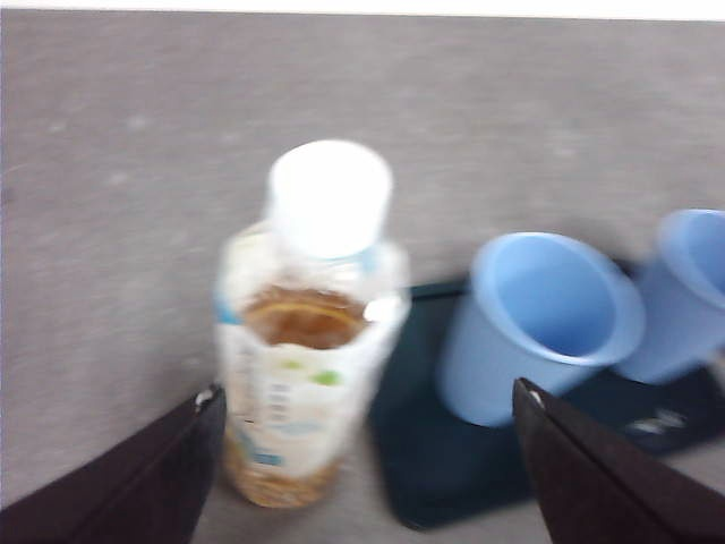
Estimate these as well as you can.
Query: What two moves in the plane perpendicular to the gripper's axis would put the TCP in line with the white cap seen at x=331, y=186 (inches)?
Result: You'd move 0.5 inches left and 1.7 inches up.
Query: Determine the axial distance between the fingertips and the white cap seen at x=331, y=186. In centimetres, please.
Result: Something like 3.3 centimetres.
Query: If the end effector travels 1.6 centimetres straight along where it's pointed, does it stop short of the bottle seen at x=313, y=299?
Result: yes
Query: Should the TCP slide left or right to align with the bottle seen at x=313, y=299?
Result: The answer is left.
